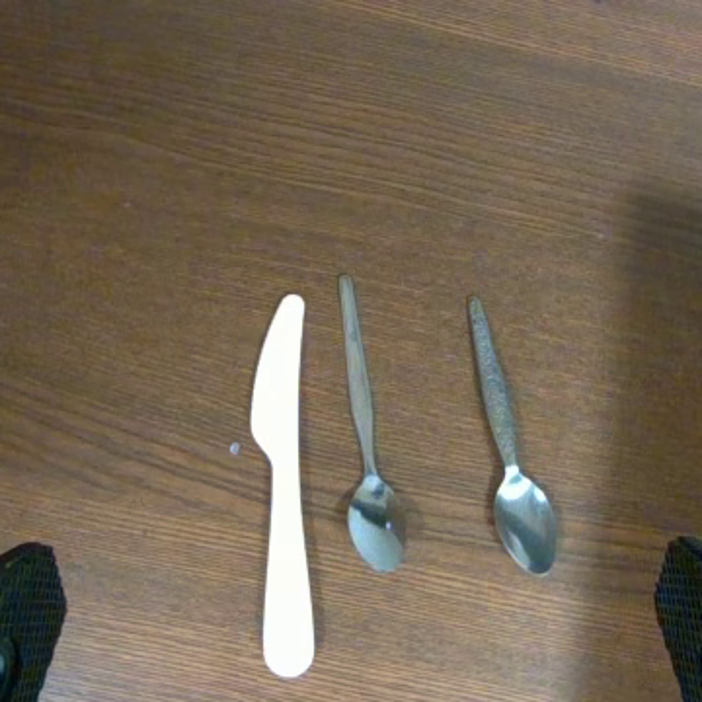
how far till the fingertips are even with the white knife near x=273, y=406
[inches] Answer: approximately 7.5 inches
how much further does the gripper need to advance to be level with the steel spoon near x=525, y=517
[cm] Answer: approximately 16.3 centimetres
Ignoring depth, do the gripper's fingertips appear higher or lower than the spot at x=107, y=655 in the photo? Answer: higher
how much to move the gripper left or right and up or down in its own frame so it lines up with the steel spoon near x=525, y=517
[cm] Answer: 7.6 centimetres to the right / 12.8 centimetres down
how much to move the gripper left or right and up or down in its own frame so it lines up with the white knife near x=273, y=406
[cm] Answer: 4.3 centimetres to the left / 8.5 centimetres down
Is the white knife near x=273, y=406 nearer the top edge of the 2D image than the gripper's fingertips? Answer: yes
